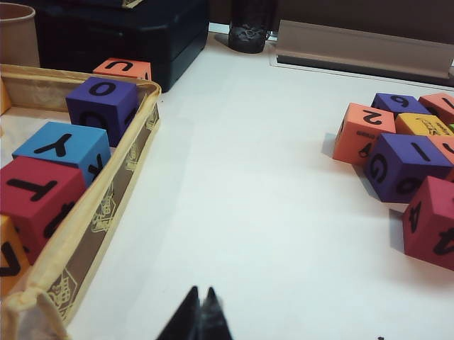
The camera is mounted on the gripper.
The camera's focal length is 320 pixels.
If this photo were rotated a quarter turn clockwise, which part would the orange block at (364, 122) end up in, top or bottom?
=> Bottom
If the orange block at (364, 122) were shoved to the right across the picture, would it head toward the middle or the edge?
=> The edge
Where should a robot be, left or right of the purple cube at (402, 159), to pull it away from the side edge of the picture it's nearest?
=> Left
